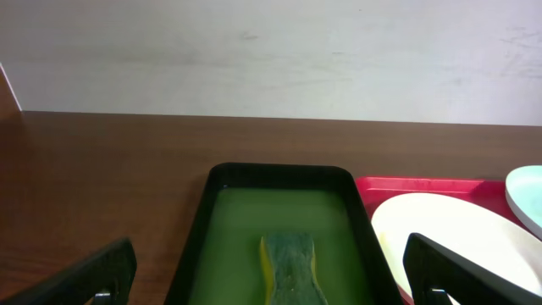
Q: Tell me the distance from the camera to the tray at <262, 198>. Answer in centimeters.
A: 37.2 centimeters.
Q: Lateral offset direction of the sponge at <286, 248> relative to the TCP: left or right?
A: Right.
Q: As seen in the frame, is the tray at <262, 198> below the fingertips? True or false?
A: False.
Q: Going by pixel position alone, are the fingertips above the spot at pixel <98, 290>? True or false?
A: True.
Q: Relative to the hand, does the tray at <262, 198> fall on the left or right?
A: Left.
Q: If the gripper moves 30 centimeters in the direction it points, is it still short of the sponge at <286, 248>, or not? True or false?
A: False.
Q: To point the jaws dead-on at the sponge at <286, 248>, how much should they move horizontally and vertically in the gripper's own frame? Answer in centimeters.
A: Right by 1.5 centimeters, down by 13.2 centimeters.
